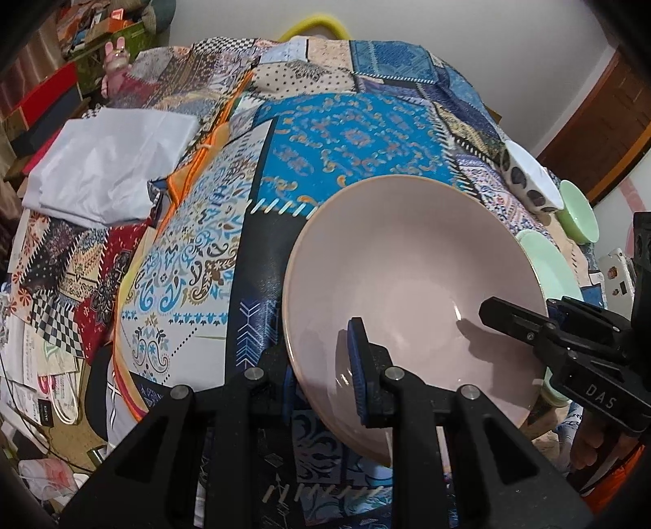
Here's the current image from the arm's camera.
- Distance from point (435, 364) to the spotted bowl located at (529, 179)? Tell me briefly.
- They're about 0.291 m apart.
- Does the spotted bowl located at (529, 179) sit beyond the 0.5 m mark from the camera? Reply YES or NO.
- NO
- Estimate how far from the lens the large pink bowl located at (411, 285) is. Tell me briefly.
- Roughly 0.154 m.
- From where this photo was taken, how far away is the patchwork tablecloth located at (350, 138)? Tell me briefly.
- I'd say 0.242 m.
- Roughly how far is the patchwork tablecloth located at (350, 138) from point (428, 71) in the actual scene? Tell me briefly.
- Around 0.595 m, point to point.
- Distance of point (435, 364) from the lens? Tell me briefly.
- Roughly 0.136 m.
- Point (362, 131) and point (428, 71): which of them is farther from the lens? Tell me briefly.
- point (428, 71)
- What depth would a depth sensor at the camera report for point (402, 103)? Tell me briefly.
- Approximately 0.309 m.
